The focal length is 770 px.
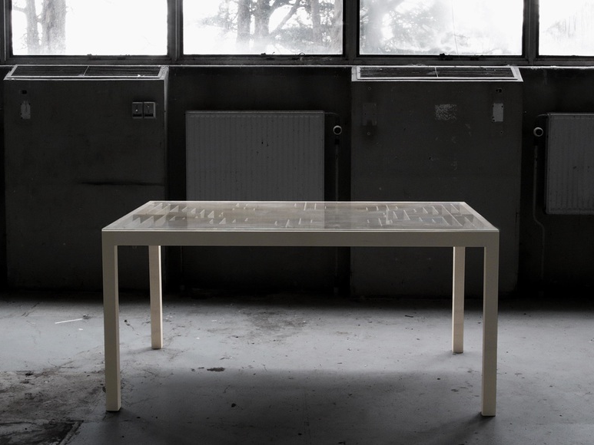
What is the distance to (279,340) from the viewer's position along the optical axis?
11.4ft

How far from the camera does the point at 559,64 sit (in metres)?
4.51

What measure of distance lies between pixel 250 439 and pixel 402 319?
1725 mm

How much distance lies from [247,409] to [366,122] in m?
2.21

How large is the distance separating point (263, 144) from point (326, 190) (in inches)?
18.1

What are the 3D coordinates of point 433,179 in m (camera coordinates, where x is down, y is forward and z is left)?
(-0.25, 4.36, -0.77)

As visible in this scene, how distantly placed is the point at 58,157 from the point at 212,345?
5.71 feet

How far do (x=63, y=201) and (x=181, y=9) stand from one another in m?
1.33

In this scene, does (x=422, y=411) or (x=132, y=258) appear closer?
(x=422, y=411)

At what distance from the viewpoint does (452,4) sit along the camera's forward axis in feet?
14.8

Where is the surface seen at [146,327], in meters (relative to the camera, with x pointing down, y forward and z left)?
(0.50, 3.68, 0.72)

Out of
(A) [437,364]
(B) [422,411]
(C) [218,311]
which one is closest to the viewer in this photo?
(B) [422,411]

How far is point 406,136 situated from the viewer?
435cm

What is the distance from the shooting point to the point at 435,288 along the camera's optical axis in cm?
439

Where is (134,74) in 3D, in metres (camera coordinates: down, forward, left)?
(-0.85, 4.45, 0.94)

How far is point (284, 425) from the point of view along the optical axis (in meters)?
2.43

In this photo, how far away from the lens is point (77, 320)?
3.85 m

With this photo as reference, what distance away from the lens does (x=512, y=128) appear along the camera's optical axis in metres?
4.30

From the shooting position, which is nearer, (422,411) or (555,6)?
(422,411)

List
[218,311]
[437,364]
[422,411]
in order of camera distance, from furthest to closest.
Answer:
[218,311]
[437,364]
[422,411]

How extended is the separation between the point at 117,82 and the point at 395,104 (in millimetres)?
1578

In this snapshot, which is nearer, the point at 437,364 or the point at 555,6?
the point at 437,364

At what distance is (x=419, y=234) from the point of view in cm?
244
